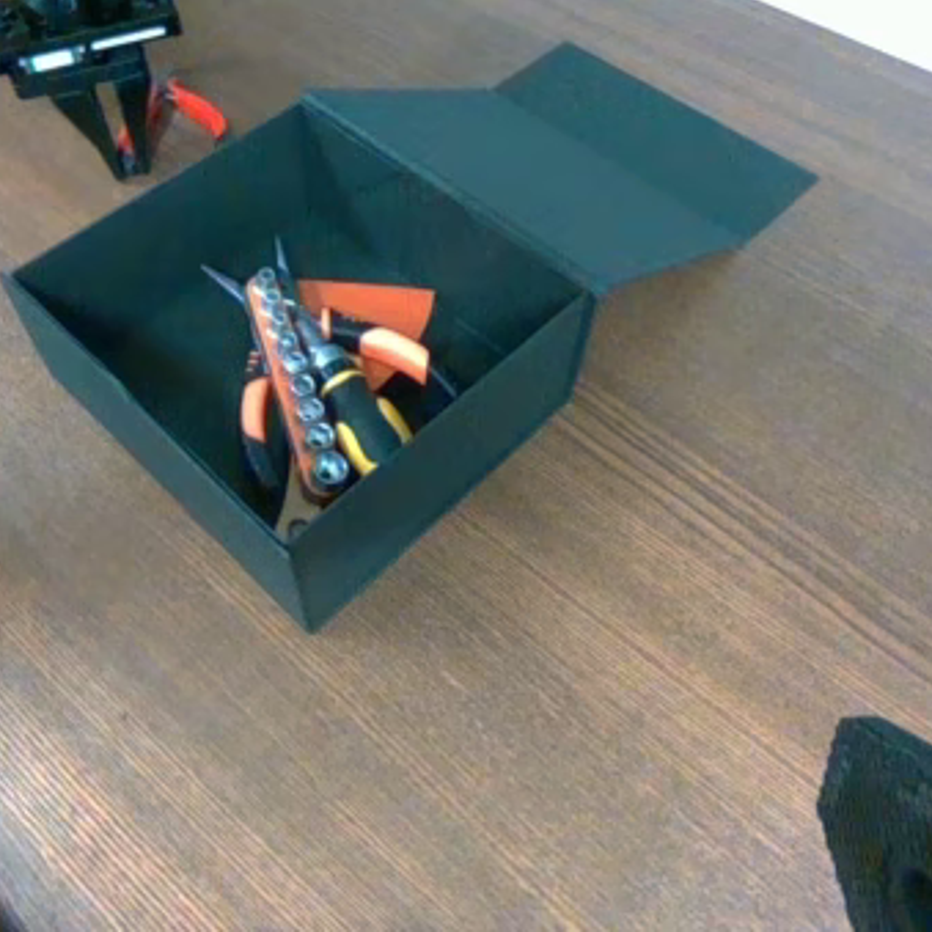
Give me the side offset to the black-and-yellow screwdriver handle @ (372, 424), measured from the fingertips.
Left by 0.010 m
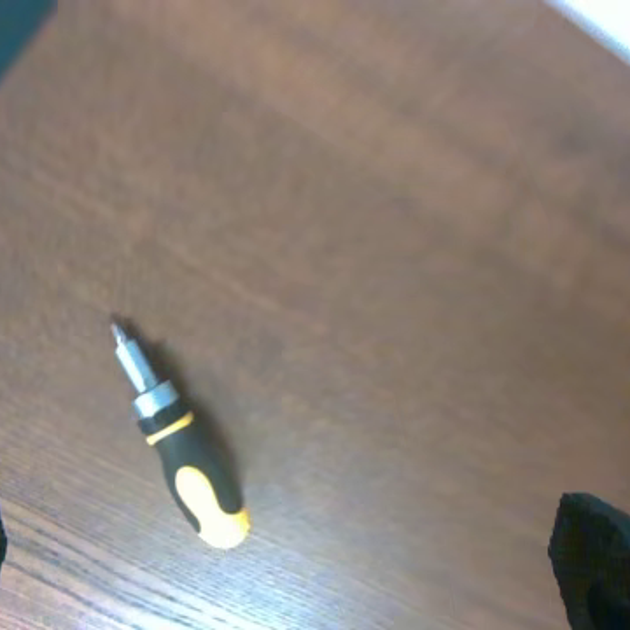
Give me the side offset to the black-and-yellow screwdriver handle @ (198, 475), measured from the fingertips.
Left by 0.037 m
